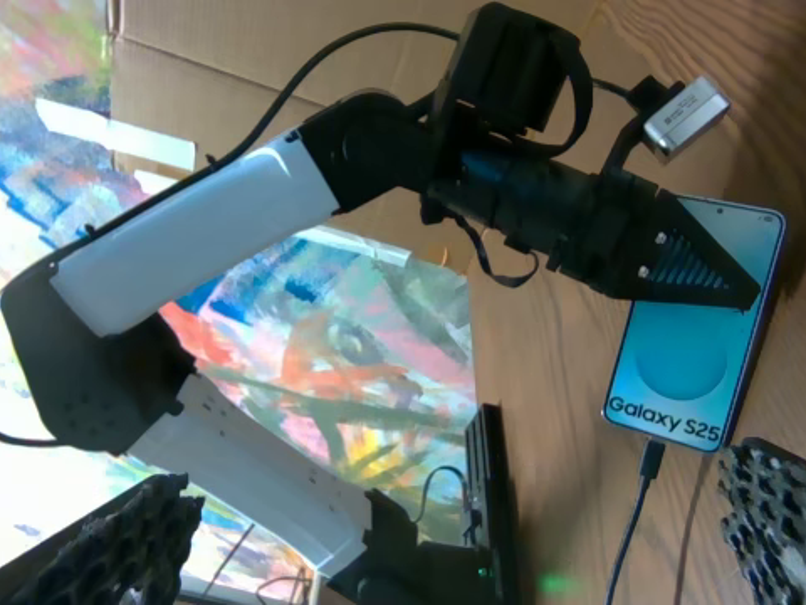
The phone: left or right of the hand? The phone? right.
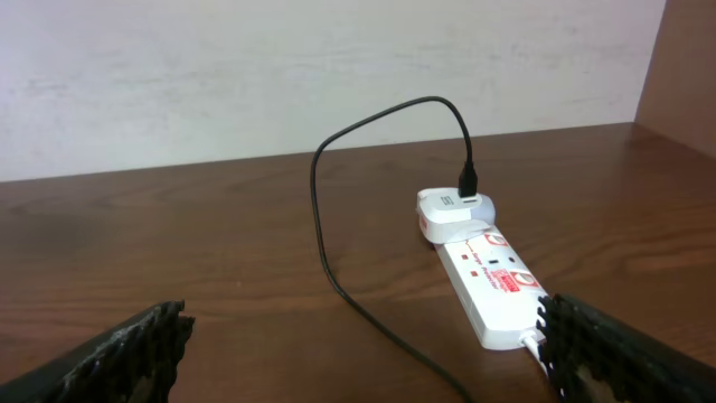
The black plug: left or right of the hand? The black plug? right.
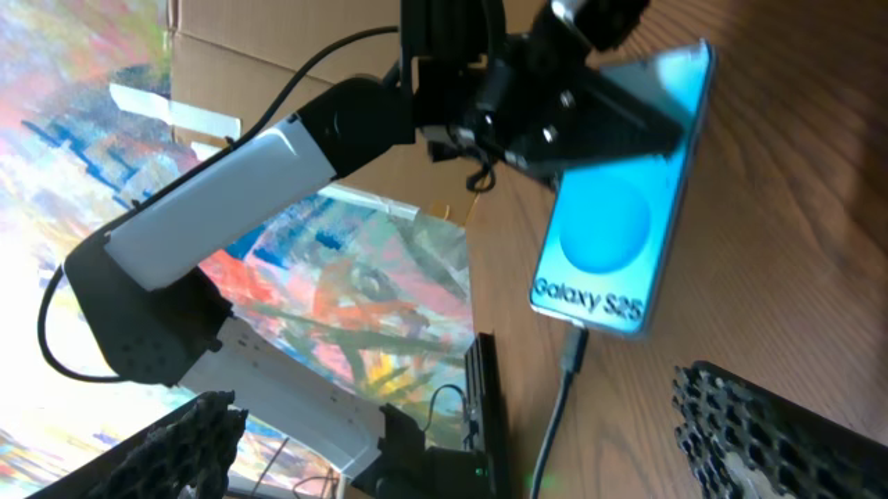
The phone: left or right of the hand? The phone? right.
